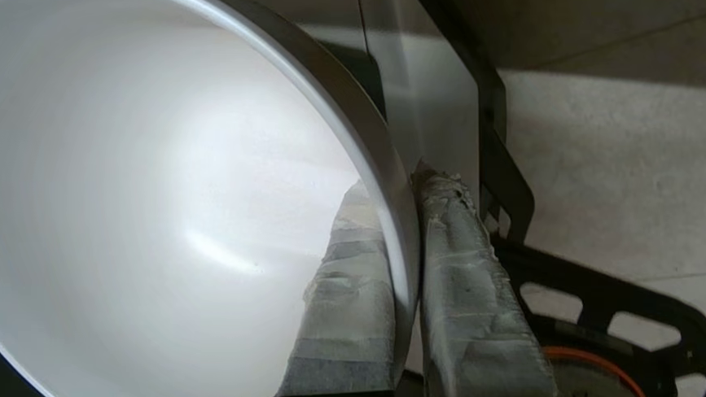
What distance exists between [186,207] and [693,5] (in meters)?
0.61

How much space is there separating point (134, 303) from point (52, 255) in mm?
25

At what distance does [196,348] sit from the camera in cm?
14.9

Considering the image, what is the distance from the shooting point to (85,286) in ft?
0.48

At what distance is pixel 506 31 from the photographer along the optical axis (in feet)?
2.10

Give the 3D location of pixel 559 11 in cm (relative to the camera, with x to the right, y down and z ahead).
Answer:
(23.9, -21.5, 60.7)

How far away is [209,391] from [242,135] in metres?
0.07

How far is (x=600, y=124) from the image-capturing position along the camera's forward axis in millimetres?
646

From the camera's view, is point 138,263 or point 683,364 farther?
point 683,364

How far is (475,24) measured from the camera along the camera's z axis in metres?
0.65

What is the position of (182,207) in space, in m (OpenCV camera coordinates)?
(-0.050, 0.003, 0.153)

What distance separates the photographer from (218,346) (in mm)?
149

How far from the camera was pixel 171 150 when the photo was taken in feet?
0.48

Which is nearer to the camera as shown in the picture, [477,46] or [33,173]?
[33,173]

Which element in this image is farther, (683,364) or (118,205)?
(683,364)

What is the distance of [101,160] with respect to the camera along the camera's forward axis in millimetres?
143

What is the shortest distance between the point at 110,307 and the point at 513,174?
0.43 metres

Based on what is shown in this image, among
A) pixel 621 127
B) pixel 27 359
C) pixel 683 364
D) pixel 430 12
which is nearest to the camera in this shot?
pixel 27 359

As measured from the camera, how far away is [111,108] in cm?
13.6

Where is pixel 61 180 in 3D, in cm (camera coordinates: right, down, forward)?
(-7.7, -0.5, 14.0)

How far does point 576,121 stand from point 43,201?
0.64m

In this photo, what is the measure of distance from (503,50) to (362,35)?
253 mm

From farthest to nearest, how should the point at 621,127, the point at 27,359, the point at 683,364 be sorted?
the point at 621,127, the point at 683,364, the point at 27,359
